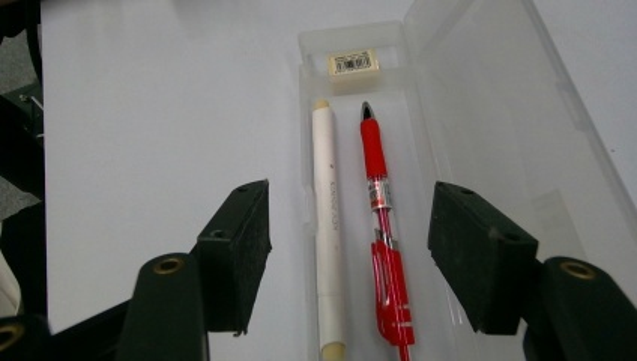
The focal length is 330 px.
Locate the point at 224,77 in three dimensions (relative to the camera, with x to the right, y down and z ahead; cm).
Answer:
(-7.0, -7.7, 24.3)

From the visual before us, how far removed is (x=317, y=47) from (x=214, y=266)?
207mm

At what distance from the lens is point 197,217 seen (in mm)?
198

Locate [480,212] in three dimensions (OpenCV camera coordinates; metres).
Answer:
(0.039, 0.008, 0.079)

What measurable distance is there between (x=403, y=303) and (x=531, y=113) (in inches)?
5.61

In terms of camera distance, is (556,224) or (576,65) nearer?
(556,224)

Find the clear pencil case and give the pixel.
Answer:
(442, 119)

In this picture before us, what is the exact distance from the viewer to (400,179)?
0.19m

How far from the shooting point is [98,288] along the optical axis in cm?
18.7

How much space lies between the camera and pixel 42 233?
33.2 centimetres

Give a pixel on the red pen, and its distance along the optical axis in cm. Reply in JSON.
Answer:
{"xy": [385, 248], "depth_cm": 16.7}

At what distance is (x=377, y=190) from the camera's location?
18.0 centimetres

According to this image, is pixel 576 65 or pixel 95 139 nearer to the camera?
pixel 576 65

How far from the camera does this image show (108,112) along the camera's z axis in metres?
0.24

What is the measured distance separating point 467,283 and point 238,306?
0.181 ft

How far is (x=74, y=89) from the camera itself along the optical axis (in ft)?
0.84

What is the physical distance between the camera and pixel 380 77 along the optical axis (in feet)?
0.74

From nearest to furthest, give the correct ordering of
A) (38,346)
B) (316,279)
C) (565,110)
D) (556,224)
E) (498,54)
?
(38,346) → (556,224) → (316,279) → (565,110) → (498,54)

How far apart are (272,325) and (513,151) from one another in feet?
0.55
